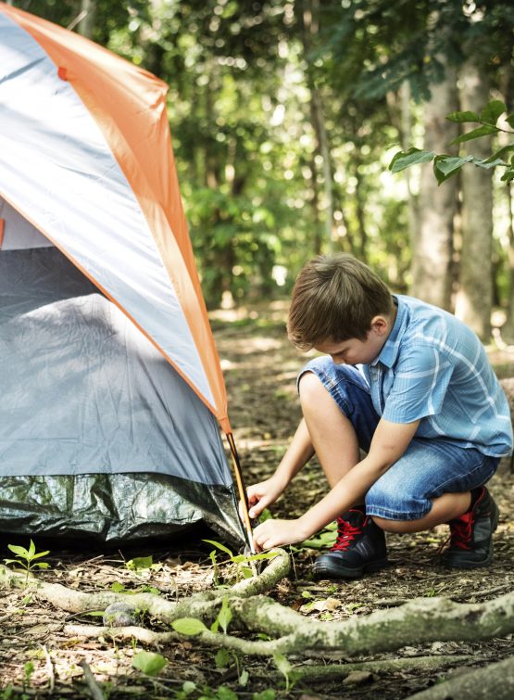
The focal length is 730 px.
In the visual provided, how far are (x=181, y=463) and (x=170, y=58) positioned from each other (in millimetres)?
7444

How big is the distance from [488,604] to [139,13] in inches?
203

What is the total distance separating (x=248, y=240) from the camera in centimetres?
966

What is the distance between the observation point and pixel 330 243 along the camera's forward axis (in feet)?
24.6

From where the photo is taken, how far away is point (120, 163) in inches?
103

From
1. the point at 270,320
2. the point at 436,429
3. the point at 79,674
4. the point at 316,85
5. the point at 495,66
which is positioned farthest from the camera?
the point at 270,320

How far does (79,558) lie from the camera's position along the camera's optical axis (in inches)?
95.0

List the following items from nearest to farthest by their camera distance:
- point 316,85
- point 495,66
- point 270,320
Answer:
point 495,66, point 316,85, point 270,320

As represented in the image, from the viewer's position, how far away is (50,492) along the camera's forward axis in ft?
8.01

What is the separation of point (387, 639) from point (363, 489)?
60 cm

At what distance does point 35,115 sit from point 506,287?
12.1 meters

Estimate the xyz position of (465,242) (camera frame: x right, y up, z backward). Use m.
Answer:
(1.80, 0.93, -6.30)

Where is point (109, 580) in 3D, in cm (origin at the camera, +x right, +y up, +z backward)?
(-45, -70, -221)

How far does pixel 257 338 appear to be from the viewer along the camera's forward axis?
7.98 m

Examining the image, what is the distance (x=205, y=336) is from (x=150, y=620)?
98 cm

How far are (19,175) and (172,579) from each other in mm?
1410

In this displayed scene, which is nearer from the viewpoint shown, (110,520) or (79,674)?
(79,674)

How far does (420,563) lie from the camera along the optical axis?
2418 millimetres

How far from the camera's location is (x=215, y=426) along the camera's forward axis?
255cm

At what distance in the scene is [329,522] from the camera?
2.09 meters

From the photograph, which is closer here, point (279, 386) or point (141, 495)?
point (141, 495)

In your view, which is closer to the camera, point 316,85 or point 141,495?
point 141,495

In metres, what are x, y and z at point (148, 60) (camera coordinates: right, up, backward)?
(-1.27, 3.39, -8.55)
